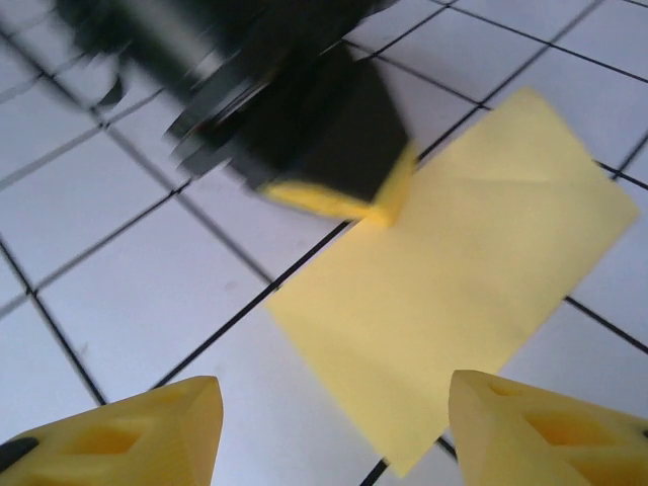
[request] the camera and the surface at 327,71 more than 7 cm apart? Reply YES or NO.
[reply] YES
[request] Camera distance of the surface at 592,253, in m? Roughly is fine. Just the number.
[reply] 0.22
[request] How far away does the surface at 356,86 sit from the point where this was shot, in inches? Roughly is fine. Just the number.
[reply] 6
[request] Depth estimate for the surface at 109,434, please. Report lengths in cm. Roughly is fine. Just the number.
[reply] 7
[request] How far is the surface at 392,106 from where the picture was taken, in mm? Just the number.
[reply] 158
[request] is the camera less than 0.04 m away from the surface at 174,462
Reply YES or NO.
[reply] NO
